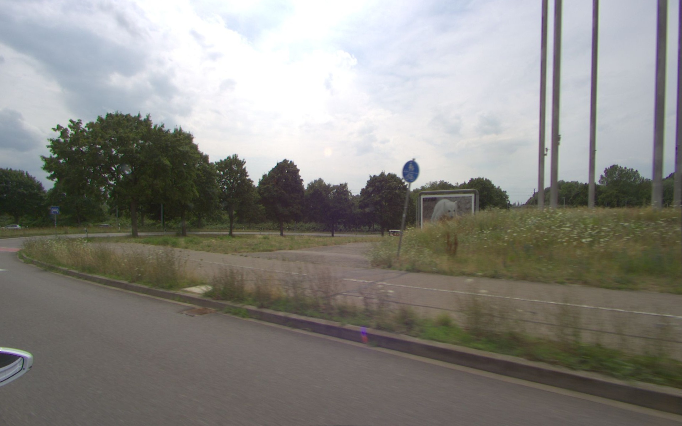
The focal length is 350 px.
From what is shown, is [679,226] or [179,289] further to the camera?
[679,226]

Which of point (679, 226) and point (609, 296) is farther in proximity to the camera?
point (679, 226)

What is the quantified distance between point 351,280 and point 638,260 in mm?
6515

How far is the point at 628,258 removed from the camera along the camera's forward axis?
24.2ft

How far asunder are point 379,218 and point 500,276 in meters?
62.5

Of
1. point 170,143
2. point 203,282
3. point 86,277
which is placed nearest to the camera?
point 203,282

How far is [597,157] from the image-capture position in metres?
19.2

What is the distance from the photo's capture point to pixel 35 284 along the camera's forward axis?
27.4 ft

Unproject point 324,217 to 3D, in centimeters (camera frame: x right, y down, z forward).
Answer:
(-334, -44, 6694)

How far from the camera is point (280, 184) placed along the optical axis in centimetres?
6264

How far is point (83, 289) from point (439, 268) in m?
8.21

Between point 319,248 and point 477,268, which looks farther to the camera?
point 319,248

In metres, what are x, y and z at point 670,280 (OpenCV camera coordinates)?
(6.20, 1.10, 6.57)

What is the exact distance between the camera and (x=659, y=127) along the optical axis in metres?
11.9

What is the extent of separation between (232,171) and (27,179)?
48535mm

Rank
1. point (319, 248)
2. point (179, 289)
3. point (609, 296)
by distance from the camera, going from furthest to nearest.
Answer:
point (319, 248), point (179, 289), point (609, 296)

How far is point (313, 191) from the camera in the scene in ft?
219

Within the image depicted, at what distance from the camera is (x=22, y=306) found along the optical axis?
6.18 metres

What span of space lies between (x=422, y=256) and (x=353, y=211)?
5659cm

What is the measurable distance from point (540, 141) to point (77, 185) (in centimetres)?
3874

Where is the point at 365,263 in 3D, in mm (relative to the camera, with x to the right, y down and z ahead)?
(717, 1258, 10460)

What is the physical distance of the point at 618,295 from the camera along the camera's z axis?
5.97m

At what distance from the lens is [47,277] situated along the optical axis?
374 inches
